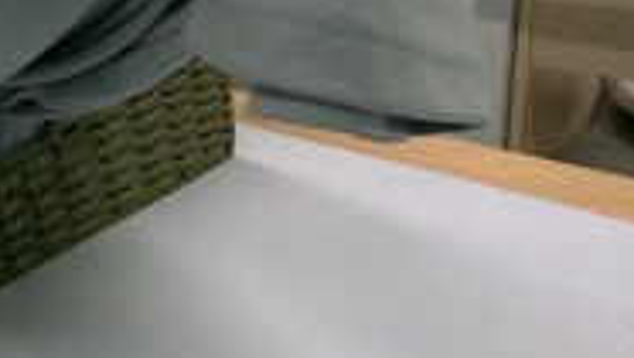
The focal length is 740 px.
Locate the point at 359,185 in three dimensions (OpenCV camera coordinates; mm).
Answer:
(26, 4, 484)

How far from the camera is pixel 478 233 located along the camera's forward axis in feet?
1.42

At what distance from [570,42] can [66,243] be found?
124.3 cm

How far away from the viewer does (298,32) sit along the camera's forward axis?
0.528ft

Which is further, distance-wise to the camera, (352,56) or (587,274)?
(587,274)

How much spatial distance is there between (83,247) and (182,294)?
83 mm

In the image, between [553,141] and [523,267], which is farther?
[553,141]

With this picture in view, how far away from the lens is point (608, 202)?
502 mm

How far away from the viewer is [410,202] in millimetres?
465

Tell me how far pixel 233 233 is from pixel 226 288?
5.4cm

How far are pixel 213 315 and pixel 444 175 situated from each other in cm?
19.7

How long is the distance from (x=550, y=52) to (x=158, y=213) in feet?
3.90

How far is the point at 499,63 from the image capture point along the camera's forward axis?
152.6cm

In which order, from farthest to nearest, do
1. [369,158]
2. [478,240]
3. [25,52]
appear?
[369,158] → [478,240] → [25,52]

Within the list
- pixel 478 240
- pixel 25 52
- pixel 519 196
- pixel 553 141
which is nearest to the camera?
pixel 25 52

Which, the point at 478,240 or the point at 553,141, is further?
the point at 553,141

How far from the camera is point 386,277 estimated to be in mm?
395

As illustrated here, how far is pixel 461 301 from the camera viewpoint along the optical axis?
0.38 metres

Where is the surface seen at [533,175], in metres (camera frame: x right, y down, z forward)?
(0.147, -0.003, 0.536)

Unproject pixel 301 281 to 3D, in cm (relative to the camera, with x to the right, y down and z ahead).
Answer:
(-0.9, 5.4, 39.4)

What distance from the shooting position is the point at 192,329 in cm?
35.8

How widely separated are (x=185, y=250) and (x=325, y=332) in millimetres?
106

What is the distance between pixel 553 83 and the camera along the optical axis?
1.68m
